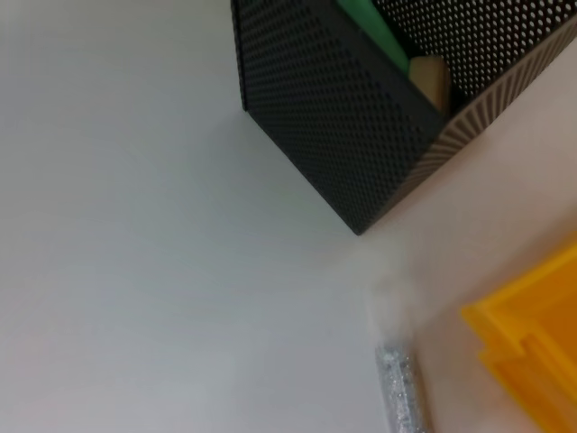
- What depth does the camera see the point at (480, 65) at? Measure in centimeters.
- about 20.2 centimeters
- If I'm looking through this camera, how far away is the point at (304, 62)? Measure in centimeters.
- about 14.3 centimeters
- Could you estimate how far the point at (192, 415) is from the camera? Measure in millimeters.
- about 194 millimeters
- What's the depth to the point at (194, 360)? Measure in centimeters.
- about 19.8 centimeters
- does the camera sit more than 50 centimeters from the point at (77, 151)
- no
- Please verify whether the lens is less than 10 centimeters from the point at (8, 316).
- no
